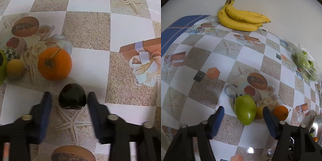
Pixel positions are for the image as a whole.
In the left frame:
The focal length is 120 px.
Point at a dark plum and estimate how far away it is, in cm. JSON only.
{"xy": [72, 99], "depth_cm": 11.1}
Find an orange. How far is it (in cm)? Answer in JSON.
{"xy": [54, 63], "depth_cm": 11.5}
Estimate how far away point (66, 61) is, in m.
0.121
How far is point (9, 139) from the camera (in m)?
0.060
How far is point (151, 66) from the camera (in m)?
0.122
